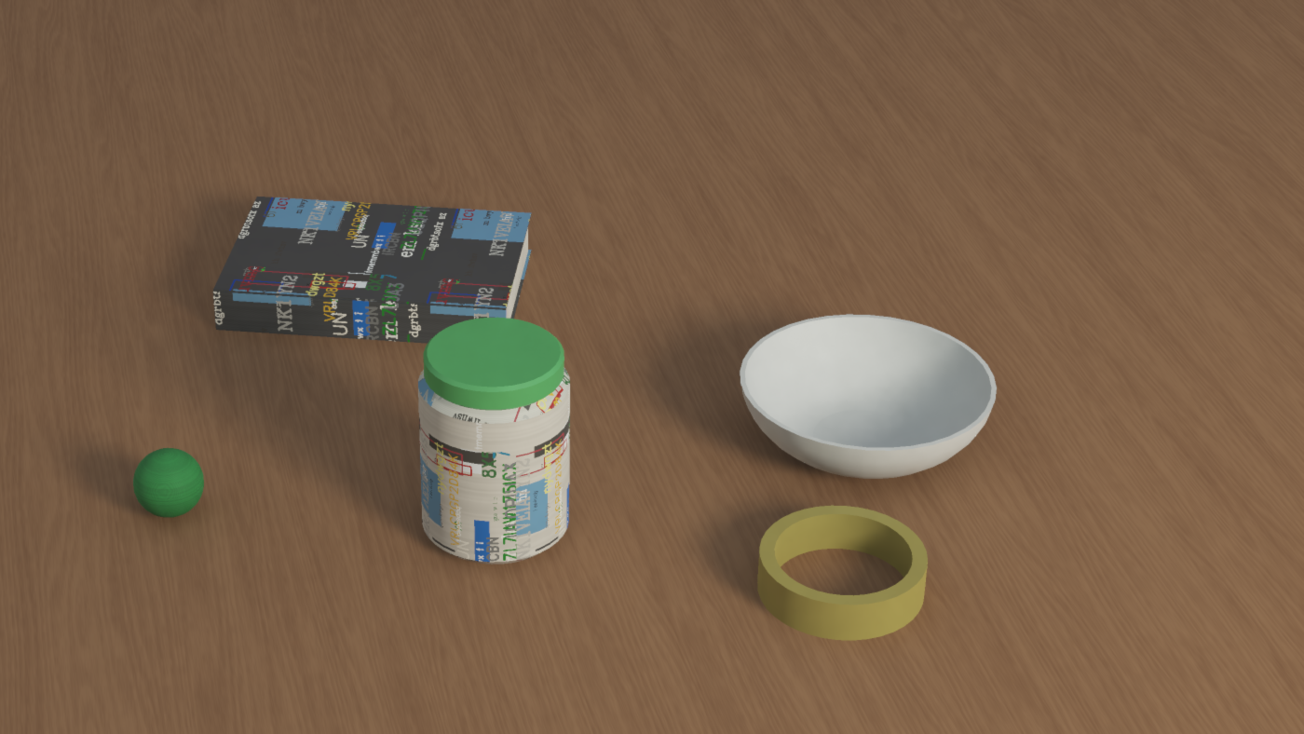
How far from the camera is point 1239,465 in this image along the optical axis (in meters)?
1.491

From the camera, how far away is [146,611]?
1.344m

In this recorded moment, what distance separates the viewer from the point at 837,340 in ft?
5.064

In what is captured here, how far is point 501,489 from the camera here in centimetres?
135.4

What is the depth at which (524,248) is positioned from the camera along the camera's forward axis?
167.2 centimetres

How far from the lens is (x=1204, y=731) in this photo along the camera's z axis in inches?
50.36

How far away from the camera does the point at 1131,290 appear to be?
1.669m

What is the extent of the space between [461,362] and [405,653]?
0.524 feet

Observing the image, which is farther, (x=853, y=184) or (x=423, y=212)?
(x=853, y=184)

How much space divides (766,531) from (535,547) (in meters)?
0.129

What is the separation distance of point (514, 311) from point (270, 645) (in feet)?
1.222

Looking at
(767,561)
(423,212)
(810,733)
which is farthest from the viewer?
(423,212)

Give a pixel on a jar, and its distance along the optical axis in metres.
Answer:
(495, 440), 1.337 metres

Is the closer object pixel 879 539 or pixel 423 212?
pixel 879 539

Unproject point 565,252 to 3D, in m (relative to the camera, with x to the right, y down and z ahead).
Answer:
(-0.059, -0.078, 1.694)

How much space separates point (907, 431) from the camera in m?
1.506

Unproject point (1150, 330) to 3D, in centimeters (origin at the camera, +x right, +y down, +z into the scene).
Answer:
(32.7, -2.4, 162.5)

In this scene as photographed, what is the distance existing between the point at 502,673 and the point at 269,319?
38.1 centimetres

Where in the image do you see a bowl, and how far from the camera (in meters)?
(867,394), 1.537 meters
